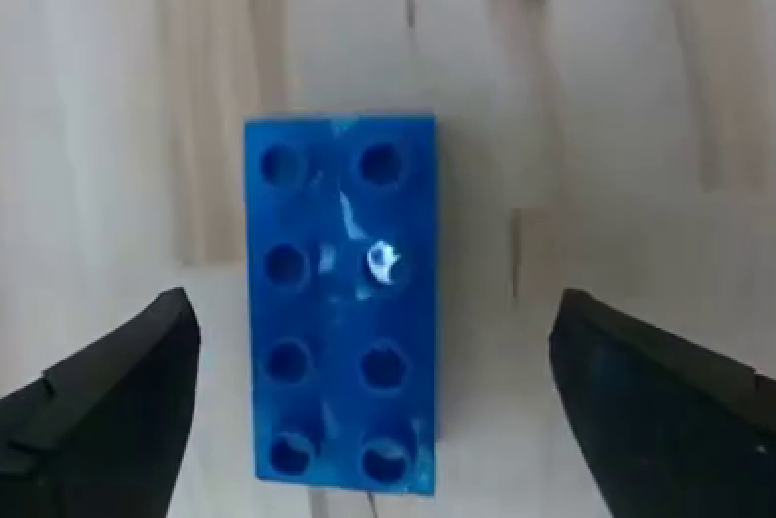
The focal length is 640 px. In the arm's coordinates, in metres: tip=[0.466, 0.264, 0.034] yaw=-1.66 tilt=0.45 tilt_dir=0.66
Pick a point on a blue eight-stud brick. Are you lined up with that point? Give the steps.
Blue eight-stud brick: at (342, 301)
Spot straight below the gripper: (373, 326)
Error right in the image ≈ -0.004 m
Error up in the image ≈ 0.005 m
Image right, in the arm's axes = (cos(yaw), sin(yaw)) = (cos(-1.66), sin(-1.66)) = (-0.089, -0.996)
Image up, in the arm's axes = (-sin(yaw), cos(yaw)) = (0.996, -0.089)
Move = error right × image right + error up × image up = -0.004 × (-0.089, -0.996) + 0.005 × (0.996, -0.089) = (0.005, 0.004) m
Target = tip + move = (0.466, 0.264) + (0.005, 0.004) = (0.471, 0.268) m
Length of the move = √(0.005² + 0.004²) = 0.006 m
Lined up (within 0.02 m)? 0.006 < 0.02, so yes
